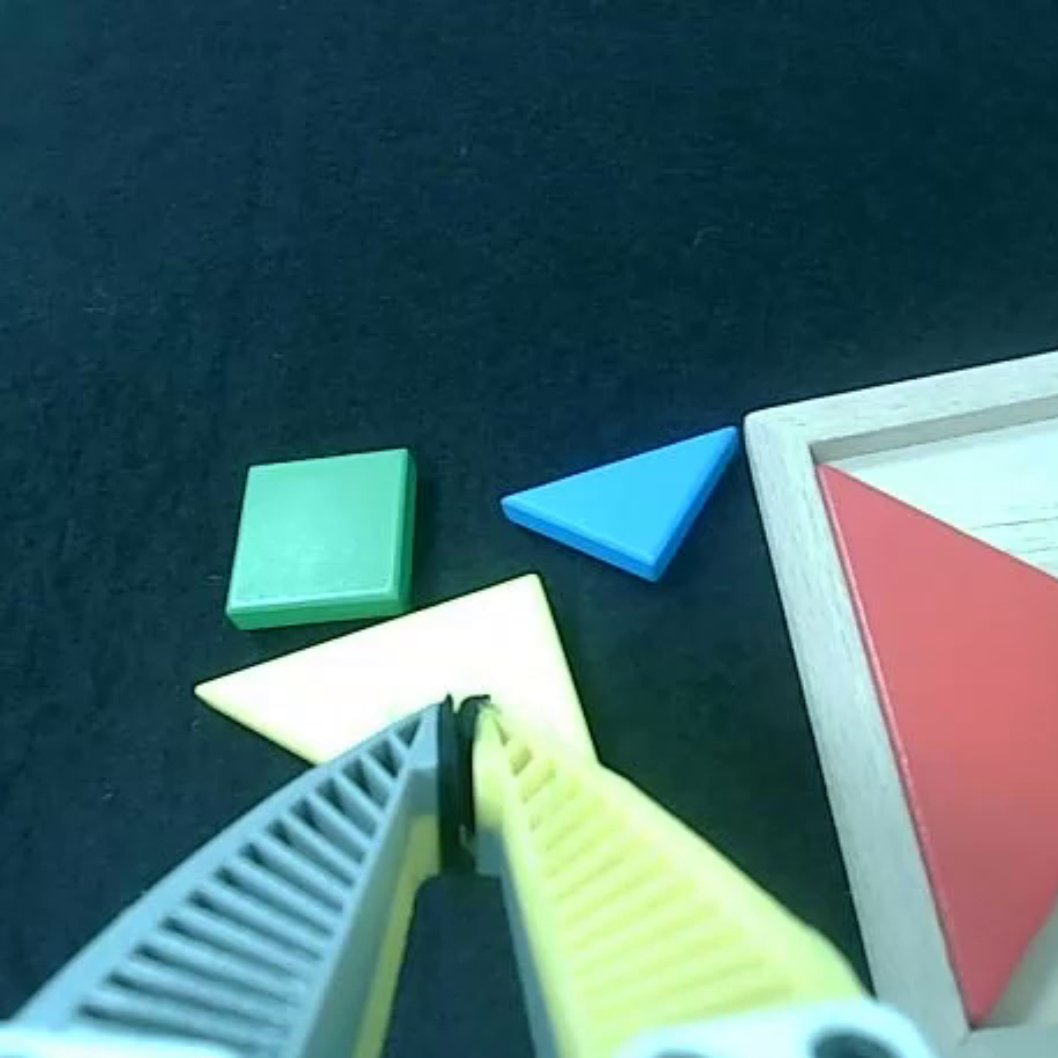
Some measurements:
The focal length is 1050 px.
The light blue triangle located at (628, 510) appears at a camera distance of 0.194 metres.
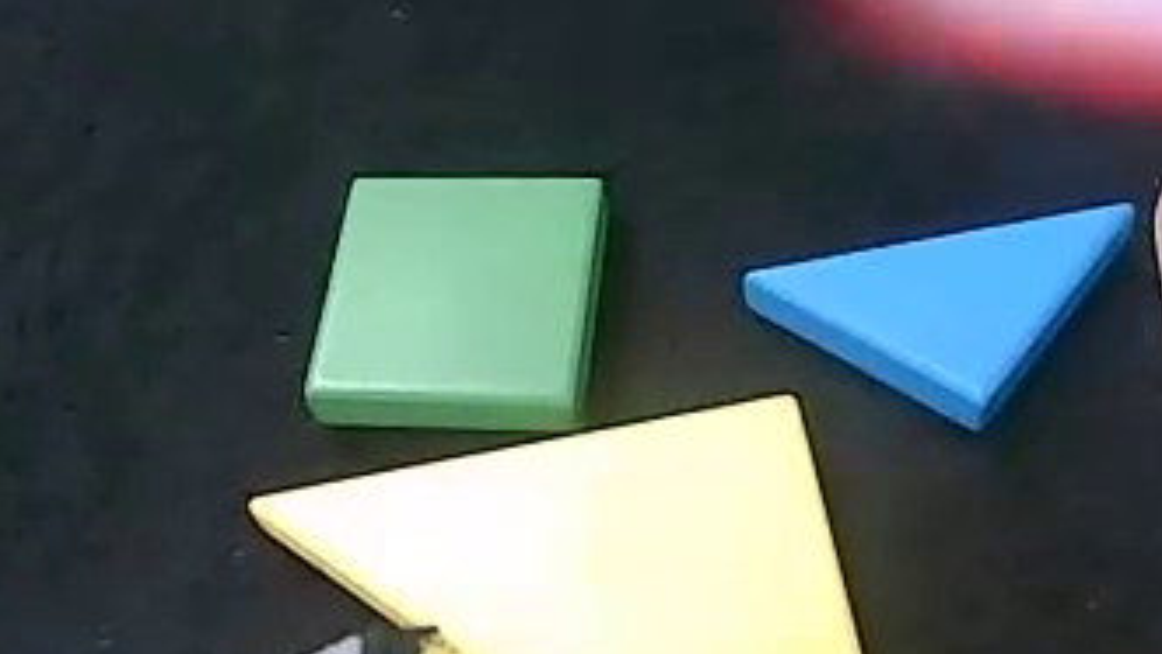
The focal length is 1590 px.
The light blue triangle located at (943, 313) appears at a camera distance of 0.185 metres.
